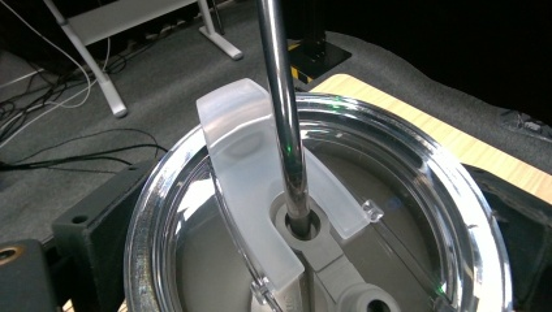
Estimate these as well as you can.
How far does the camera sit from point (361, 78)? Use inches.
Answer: Approx. 57 inches
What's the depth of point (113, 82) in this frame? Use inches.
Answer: Approx. 69 inches
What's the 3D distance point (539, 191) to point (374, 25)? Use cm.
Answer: Approx. 130 centimeters
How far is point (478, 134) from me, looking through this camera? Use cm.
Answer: Approx. 116 centimeters
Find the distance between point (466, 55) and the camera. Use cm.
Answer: Approx. 114 centimeters
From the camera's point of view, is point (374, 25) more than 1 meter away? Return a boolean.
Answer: True
